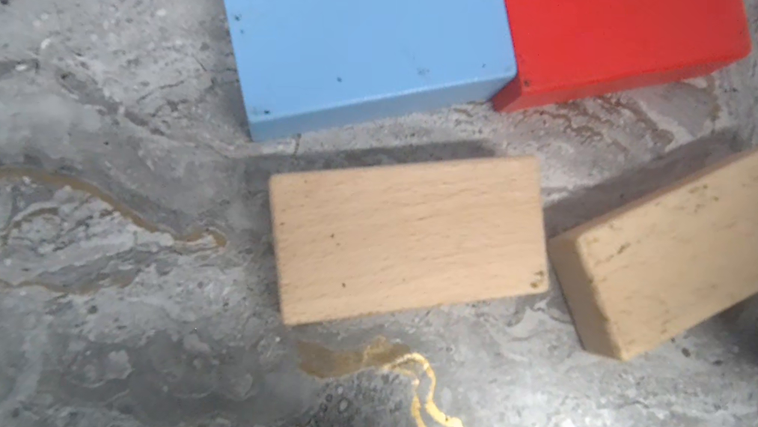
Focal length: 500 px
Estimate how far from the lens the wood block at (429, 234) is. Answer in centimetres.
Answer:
11 centimetres.
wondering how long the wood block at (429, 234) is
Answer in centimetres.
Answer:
About 6 centimetres, I think.
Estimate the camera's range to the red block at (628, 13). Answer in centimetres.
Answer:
Its depth is about 11 centimetres.
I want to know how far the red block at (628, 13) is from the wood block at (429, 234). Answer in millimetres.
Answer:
Looks like 67 millimetres.
